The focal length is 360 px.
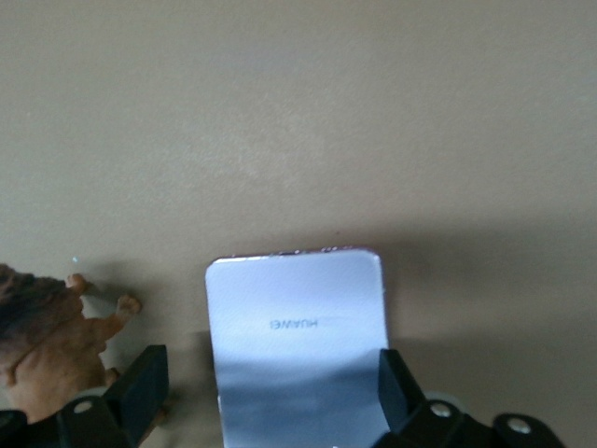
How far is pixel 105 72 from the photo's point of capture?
0.170m

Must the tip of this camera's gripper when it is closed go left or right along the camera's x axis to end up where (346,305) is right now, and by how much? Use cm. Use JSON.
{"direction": "right", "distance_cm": 2.9}

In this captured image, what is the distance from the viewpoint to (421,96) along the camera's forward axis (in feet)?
0.501

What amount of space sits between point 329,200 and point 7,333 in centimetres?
12.6

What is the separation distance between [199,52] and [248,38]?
0.024m

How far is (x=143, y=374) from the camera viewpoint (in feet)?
0.417

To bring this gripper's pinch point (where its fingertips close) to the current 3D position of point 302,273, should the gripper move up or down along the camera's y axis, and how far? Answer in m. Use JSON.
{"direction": "up", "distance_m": 0.040}

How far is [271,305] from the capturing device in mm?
149

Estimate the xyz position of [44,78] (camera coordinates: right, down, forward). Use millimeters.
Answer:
(-125, -71, 174)

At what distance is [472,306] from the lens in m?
0.155

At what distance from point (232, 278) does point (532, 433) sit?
0.110 m

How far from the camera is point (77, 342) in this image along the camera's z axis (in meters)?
0.135

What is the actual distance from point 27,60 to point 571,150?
0.251 m

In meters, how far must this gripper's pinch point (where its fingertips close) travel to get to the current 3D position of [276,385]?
0.015

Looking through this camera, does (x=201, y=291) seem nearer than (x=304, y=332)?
No

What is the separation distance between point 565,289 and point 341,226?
97 mm

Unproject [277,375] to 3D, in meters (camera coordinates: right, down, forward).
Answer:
(-0.010, 0.063, 0.151)

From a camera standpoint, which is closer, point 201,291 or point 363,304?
point 363,304

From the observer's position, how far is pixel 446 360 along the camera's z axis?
0.158m

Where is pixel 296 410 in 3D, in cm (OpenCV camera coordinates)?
(-0.2, 7.8, 15.1)

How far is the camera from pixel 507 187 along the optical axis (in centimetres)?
15.0

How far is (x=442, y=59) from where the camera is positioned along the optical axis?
151mm

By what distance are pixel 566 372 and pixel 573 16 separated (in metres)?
0.146

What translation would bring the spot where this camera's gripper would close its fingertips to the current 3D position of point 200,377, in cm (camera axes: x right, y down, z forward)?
(-3.8, 1.4, 0.9)
